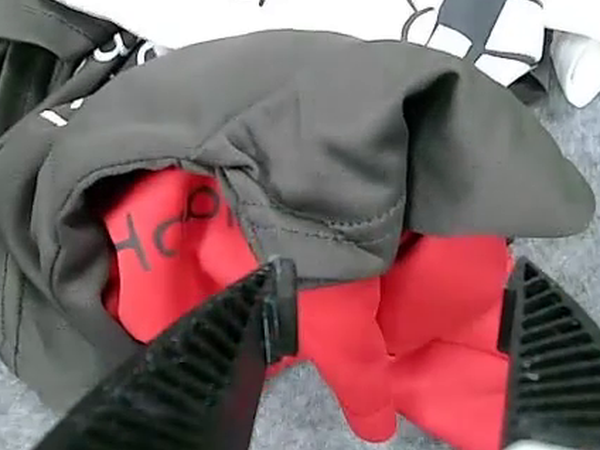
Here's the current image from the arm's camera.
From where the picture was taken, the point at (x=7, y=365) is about 25.1 cm away.
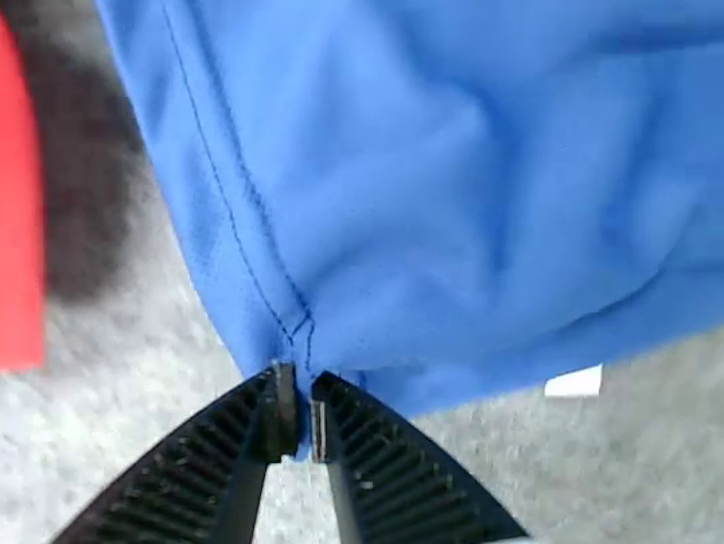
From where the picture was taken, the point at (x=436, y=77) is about 14.3 cm away.
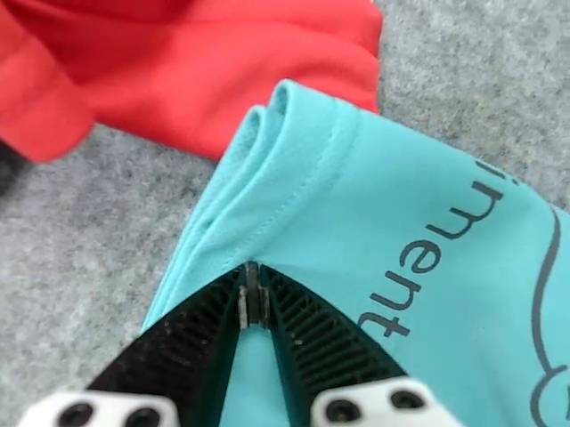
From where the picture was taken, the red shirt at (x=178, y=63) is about 10.4 cm away.
